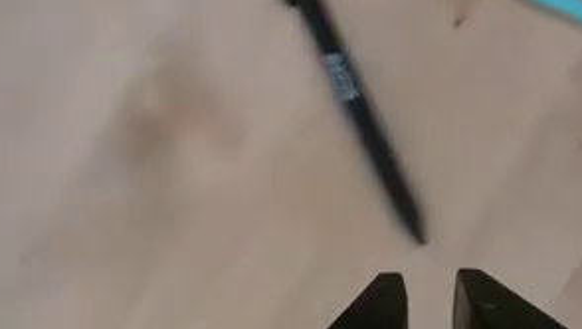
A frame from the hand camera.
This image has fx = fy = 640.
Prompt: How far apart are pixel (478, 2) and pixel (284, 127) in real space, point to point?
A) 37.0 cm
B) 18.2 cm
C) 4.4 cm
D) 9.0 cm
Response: D)

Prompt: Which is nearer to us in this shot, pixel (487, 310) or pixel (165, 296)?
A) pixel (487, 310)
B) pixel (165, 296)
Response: A)

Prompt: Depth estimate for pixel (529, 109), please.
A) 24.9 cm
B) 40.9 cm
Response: A)

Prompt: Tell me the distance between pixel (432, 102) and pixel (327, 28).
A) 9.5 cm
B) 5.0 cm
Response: B)

